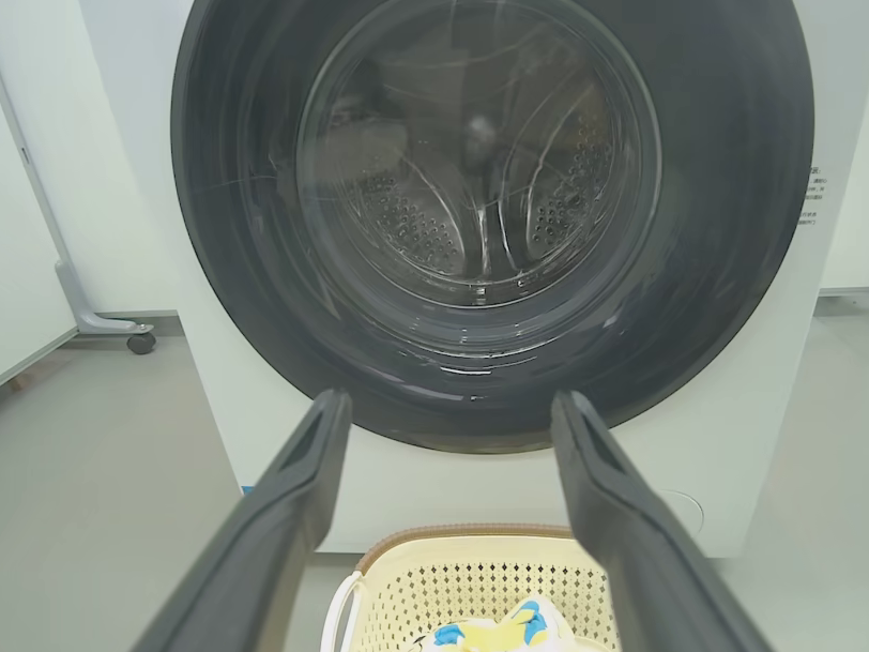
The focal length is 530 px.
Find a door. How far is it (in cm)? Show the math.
Location: (728, 168)
Endpoints: (181, 204), (802, 204)
Size in the image = 802 - 181 = 621 px
Actual size ≈ 46.7 cm
Distance = focal length × actual size / size in the image = 530 × 46.7 / 621 = 39.9 cm
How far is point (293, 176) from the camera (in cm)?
43.6
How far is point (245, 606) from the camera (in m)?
0.065
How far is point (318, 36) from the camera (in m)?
0.379
